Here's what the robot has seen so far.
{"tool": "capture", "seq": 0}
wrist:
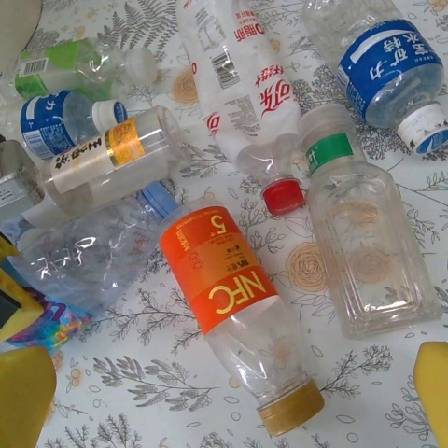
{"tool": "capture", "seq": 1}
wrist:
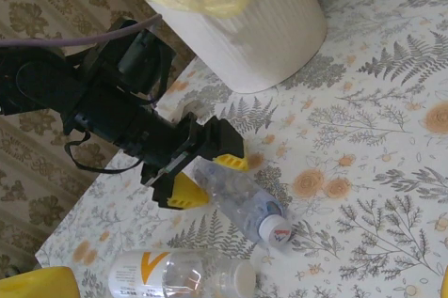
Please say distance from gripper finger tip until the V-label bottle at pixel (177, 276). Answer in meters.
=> approx. 0.330 m
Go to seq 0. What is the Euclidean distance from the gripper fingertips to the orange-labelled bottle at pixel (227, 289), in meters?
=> approx. 0.134 m
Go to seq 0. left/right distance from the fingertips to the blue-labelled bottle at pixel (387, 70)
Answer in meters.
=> 0.106 m to the right
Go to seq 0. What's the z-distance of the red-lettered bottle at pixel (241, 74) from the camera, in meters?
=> approx. 0.322 m
